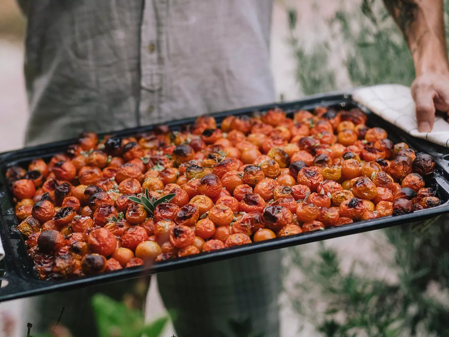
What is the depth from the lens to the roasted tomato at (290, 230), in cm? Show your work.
Opposite edges: (277, 233), (301, 229)
Real size parallel to the image plane: about 2.2 cm
Size in pixels = sqrt((301 - 277)^2 + (233 - 229)^2) = 24 px
Focal length: about 910 px
Distance = focal length * real size / size in pixels = 910 * 2.2 / 24 = 83.4 cm
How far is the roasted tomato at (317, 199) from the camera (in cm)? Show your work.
Opposite edges: (309, 195), (330, 204)
Real size parallel to the image plane: about 2.1 cm
Size in pixels = sqrt((330 - 309)^2 + (204 - 195)^2) = 23 px
Distance = focal length * real size / size in pixels = 910 * 2.1 / 23 = 83.1 cm
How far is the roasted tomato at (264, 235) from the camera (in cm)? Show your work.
Opposite edges: (253, 238), (275, 234)
Real size parallel to the image plane: about 2.0 cm
Size in pixels = sqrt((275 - 253)^2 + (238 - 234)^2) = 22 px
Distance = focal length * real size / size in pixels = 910 * 2.0 / 22 = 82.7 cm
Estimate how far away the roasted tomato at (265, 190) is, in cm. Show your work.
Opposite edges: (272, 178), (264, 199)
Real size parallel to the image plane: about 2.1 cm
Size in pixels = sqrt((272 - 264)^2 + (199 - 178)^2) = 22 px
Distance = focal length * real size / size in pixels = 910 * 2.1 / 22 = 86.9 cm
